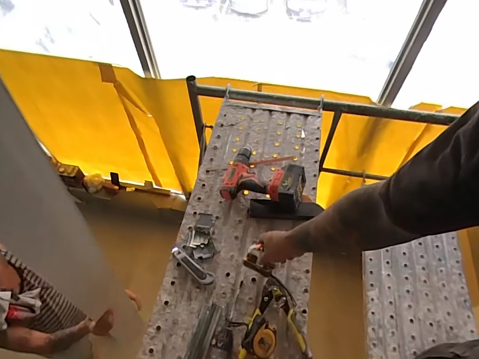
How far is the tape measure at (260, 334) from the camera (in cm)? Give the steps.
Endpoints: (263, 316), (246, 354)
Actual span ≈ 9.3 cm
Span in pixels = √((263 - 246)² + (354 - 316)²) = 42 px
Focal length ≈ 310 px
Depth = focal length · actual span / span in pixels = 310 · 9.3 / 42 = 68.6 cm
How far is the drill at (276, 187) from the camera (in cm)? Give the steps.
Endpoints: (226, 171), (304, 188)
Actual span ≈ 24.2 cm
Span in pixels = √((304 - 226)² + (188 - 171)²) = 80 px
Depth = focal length · actual span / span in pixels = 310 · 24.2 / 80 = 93.8 cm
